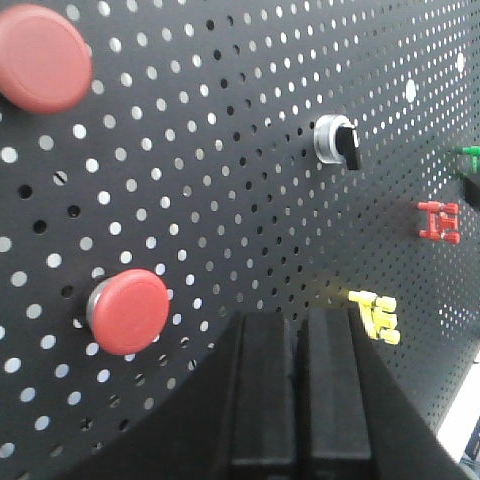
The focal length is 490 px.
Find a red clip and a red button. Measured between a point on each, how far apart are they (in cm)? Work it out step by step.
Red clip: at (438, 210), depth ≈ 52.0 cm
Red button: at (129, 315), depth ≈ 23.3 cm
Offset in the image plane ≈ 23.5 cm
Depth offset = 52.0 - 23.3 = 28.7 cm
Total distance = sqrt(offset in the image plane^2 + depth offset^2) = sqrt(23.5^2 + 28.7^2) = 37.1 cm
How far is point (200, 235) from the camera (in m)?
0.28
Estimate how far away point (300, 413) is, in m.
0.08
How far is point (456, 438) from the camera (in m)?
0.67
